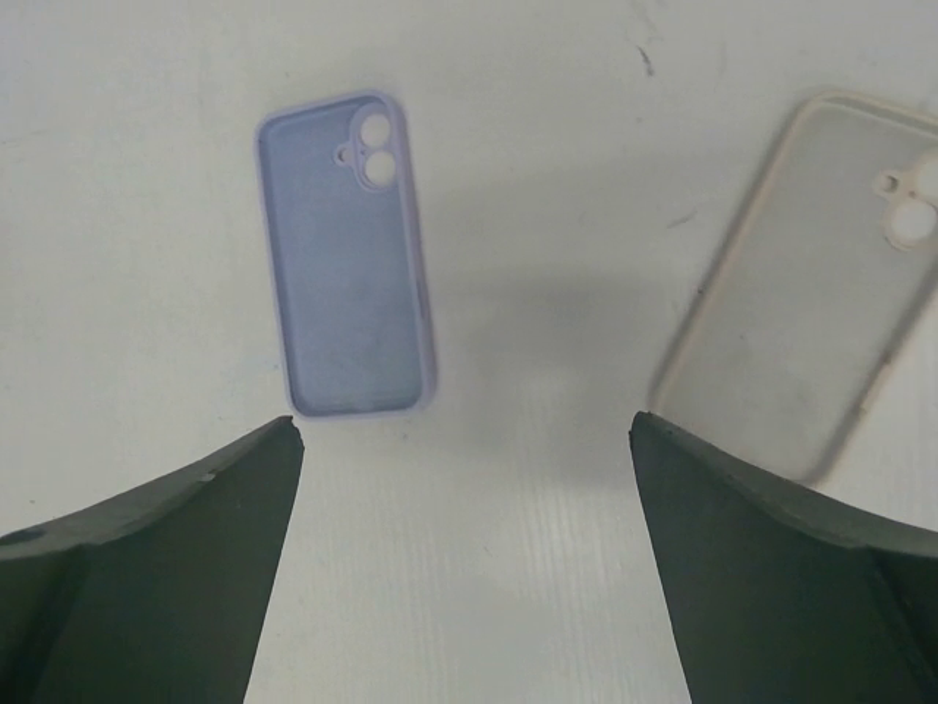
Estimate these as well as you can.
Measured end to end, the lavender case at pixel 340,204 is approximately 152 mm.
Taking depth into account, the lavender case at pixel 340,204 and the beige case at pixel 822,282 are 216 mm apart.
As for the lavender case at pixel 340,204 and the beige case at pixel 822,282, the farther away is the lavender case.
